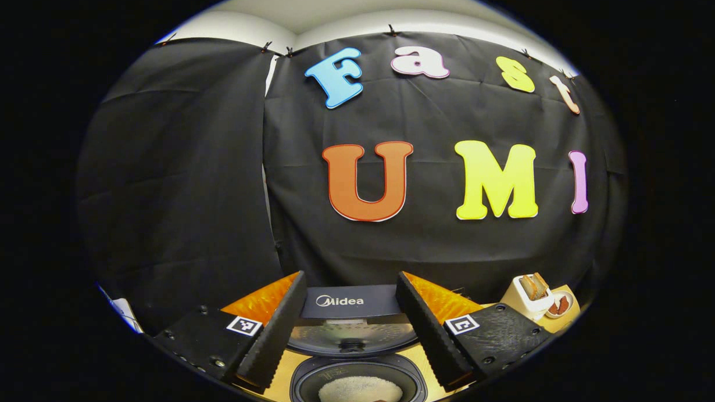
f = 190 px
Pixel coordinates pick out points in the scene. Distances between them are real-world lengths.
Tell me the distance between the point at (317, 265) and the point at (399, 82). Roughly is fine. Around 939 mm
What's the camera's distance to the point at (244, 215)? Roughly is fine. Around 642 mm
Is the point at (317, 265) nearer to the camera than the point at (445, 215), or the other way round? The point at (445, 215)
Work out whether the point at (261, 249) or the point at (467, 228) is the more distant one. The point at (261, 249)
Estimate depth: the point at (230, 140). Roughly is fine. Around 581 mm
